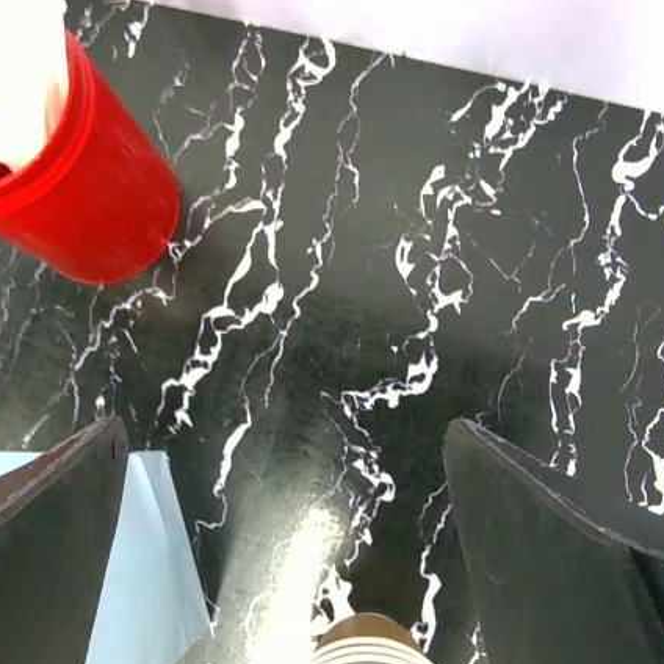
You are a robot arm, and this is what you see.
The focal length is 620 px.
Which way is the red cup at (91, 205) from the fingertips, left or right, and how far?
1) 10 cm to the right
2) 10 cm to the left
2) 10 cm to the left

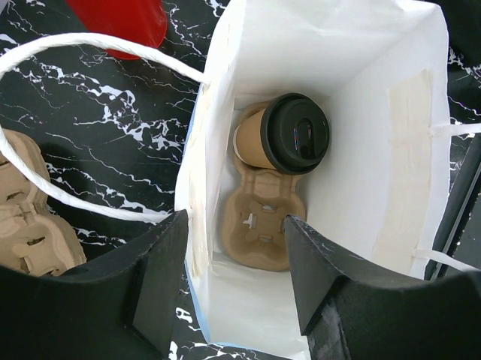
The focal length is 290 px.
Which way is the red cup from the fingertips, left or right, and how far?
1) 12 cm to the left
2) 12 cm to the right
1) 12 cm to the left

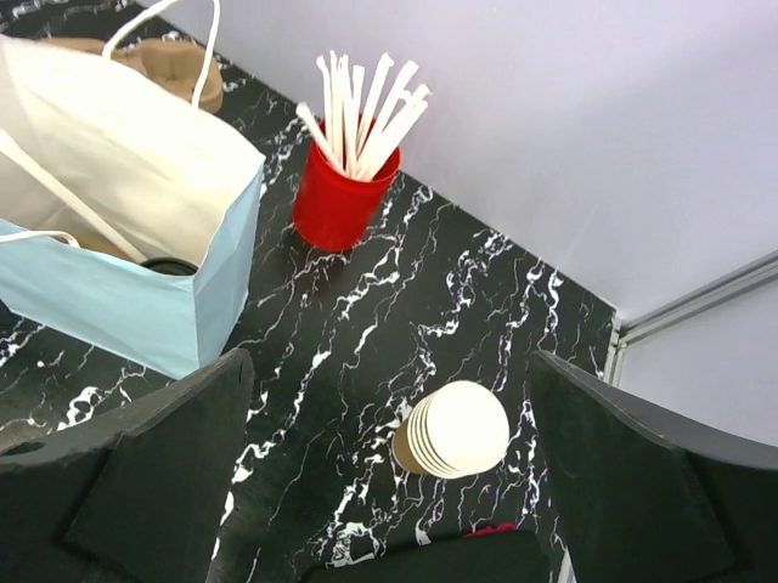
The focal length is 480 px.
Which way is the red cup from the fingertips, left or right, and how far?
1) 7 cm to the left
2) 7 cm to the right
1) 7 cm to the left

